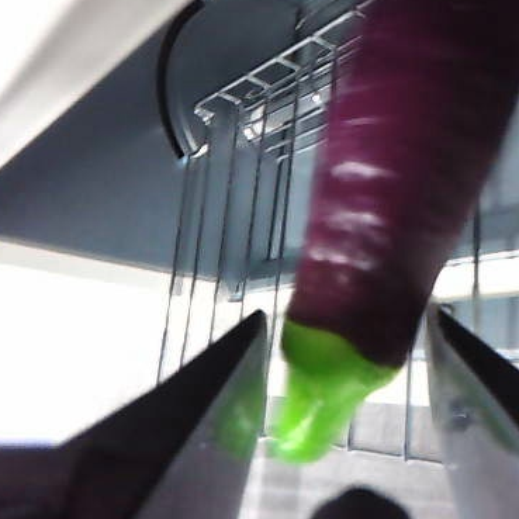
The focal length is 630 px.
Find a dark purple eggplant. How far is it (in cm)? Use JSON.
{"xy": [418, 134], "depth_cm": 11.4}
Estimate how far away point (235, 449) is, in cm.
10.4
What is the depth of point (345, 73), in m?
0.126
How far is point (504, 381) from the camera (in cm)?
9.9
